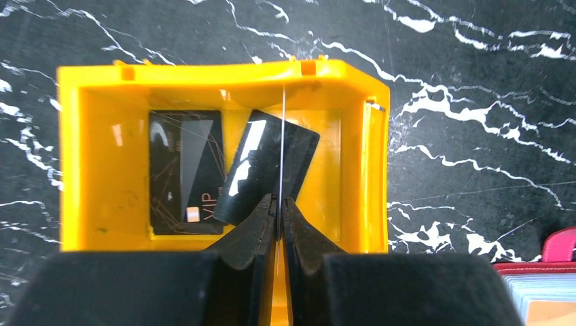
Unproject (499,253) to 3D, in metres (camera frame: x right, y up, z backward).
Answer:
(0.167, -0.068, -0.223)

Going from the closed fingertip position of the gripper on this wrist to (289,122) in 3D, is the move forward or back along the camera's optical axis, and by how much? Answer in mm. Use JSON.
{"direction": "forward", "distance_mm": 55}

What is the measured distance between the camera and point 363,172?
0.572 ft

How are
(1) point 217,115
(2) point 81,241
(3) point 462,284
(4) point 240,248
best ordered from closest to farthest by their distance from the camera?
(3) point 462,284
(4) point 240,248
(2) point 81,241
(1) point 217,115

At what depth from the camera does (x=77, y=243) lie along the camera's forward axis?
0.484 ft

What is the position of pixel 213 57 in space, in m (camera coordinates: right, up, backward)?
(-0.052, 0.081, -0.219)

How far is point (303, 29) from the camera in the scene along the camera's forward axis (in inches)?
8.54

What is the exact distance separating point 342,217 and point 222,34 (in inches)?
6.36

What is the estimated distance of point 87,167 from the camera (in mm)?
152

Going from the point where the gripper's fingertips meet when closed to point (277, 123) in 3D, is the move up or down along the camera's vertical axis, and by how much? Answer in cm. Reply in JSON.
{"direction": "up", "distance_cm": 4.6}

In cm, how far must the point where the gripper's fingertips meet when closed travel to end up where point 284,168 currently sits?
5.9

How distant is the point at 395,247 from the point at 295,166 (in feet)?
0.332

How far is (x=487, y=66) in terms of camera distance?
217mm

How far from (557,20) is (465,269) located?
284mm

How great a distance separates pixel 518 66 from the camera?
8.53 inches

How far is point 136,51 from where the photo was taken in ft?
0.718

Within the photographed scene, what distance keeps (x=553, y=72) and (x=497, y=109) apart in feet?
0.161

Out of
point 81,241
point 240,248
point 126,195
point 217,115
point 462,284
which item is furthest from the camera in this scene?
point 217,115

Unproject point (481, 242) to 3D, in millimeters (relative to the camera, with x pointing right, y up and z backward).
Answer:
(153, -59, -223)

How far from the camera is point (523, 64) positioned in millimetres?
216

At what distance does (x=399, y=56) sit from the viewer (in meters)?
0.217

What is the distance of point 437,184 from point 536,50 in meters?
0.123

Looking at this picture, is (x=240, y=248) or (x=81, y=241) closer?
(x=240, y=248)

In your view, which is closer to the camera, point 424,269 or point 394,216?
point 424,269

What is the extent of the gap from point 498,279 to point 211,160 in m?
0.199

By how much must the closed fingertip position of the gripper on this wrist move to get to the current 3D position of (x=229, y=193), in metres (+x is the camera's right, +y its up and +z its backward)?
(-0.035, -0.002, -0.058)

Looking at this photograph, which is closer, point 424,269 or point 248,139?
point 424,269
